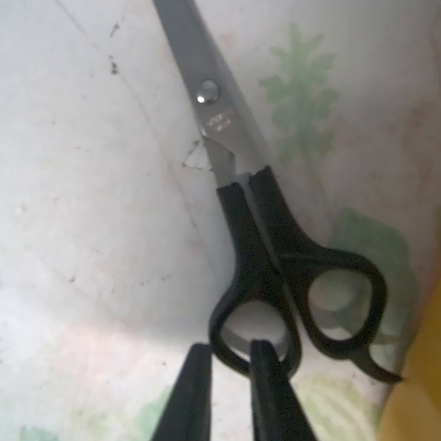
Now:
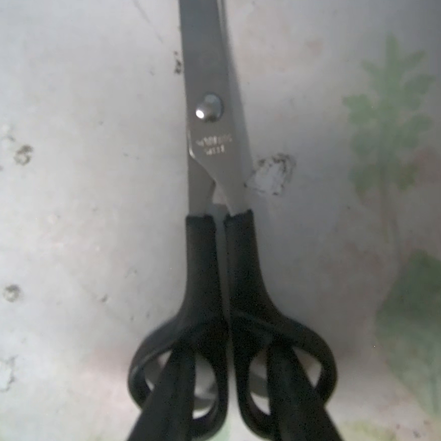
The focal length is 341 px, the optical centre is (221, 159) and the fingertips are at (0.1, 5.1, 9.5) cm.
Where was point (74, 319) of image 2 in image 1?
[48, 300]
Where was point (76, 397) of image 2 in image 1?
[57, 374]
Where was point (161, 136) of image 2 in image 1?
[107, 129]
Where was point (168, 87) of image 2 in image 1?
[107, 86]
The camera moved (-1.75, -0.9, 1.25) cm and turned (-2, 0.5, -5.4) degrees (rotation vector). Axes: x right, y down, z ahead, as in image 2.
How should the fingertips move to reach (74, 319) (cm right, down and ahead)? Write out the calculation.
In image 1: (48, 300)
Lens distortion: small
Without the rotation = (48, 300) rotated by (2, -0.5, 5.4) degrees = (35, 270)
Disparity in y = 270 - 319 = -49 px
Pixels from centre = 270 - 159 = 111 px
Depth = (focal length * move down - pixels from centre * move ahead) / disparity = (341 * (-0.9) - 111 * 1.25) / (-49) = (-306.9 - 138.75) / (-49) = -445.65 / (-49) = 9.1 cm
Right of the camera ≈ -3.9 cm
Down from the camera ≈ 4.0 cm
Offset = (right, down, depth) - fingertips = (-3.9, 4.0, 9.1) - (0.1, 5.1, 9.5) = (-4.0, -1.1, -0.4) cm
Would the fingertips close on that exact spot? maybe
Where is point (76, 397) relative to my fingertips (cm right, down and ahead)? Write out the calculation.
In image 1: (57, 374)
Lens distortion: small
Without the rotation = (57, 374) rotated by (2, -0.5, 5.4) degrees = (38, 343)
Disparity in y = 343 - 397 = -54 px
Pixels from centre = 343 - 159 = 184 px
Depth = (focal length * move down - pixels from centre * move ahead) / disparity = (341 * (-0.9) - 184 * 1.25) / (-54) = (-306.9 - 230) / (-54) = -536.9 / (-54) = 9.9 cm
Right of the camera ≈ -4.2 cm
Down from the camera ≈ 6.5 cm
Offset = (right, down, depth) - fingertips = (-4.2, 6.5, 9.9) - (0.1, 5.1, 9.5) = (-4.3, 1.4, 0.4) cm
Would the fingertips close on that exact spot? maybe
